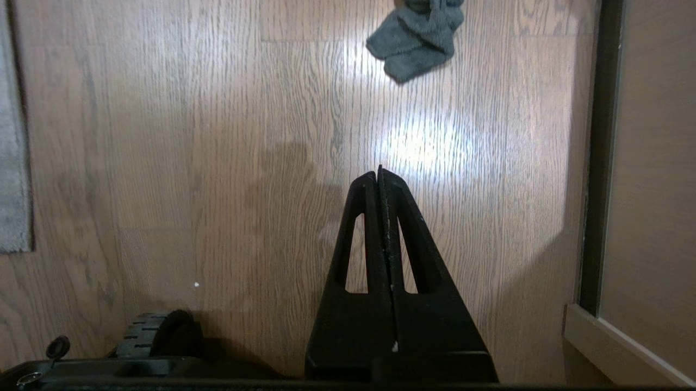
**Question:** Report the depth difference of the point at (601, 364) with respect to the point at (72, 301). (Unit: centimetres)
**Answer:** -12.5 cm

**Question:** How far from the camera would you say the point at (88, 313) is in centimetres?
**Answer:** 60.6 cm

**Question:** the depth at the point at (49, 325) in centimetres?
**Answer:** 61.2 cm

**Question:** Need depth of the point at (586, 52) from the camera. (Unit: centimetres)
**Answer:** 53.7 cm

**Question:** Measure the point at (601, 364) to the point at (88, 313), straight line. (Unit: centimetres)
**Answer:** 82.6 cm

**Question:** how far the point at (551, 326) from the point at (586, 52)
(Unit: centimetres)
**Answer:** 45.5 cm

